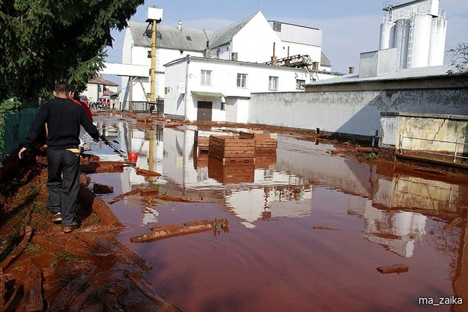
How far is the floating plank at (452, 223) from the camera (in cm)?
684.8
